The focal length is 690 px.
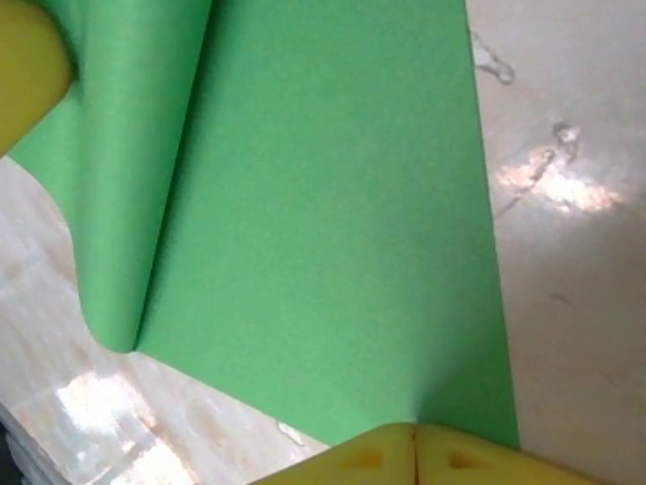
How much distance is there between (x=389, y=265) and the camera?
0.08 meters

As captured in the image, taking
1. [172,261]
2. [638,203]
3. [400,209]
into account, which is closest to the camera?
[638,203]

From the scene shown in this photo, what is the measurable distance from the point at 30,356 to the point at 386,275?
0.649ft

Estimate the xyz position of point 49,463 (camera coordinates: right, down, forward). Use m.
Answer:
(-0.109, 0.088, 0.297)

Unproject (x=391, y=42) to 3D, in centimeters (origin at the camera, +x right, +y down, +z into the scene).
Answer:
(0.7, -2.0, 6.9)

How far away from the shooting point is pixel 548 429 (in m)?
0.07

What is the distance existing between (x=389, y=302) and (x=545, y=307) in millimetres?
23

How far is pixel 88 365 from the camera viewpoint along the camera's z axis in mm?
201

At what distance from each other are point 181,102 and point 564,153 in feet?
0.17

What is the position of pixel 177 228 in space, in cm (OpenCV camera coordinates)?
(-2.4, -0.3, 12.2)

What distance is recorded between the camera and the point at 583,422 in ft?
0.23

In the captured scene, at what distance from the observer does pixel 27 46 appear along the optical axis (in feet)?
0.34

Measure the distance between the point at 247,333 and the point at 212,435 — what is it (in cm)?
4.2

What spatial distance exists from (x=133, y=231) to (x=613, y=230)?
7.8cm

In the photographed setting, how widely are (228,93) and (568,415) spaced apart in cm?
5.9

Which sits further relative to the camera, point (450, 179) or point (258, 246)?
point (258, 246)

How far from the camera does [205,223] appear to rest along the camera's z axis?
114 mm

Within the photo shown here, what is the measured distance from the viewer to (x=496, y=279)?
0.235 ft

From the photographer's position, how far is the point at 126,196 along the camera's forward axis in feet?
0.35

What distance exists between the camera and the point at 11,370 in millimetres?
280

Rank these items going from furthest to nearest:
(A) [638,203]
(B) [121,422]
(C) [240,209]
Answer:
(B) [121,422]
(C) [240,209]
(A) [638,203]

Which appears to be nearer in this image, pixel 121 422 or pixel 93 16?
pixel 93 16

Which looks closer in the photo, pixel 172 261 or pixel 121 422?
pixel 172 261
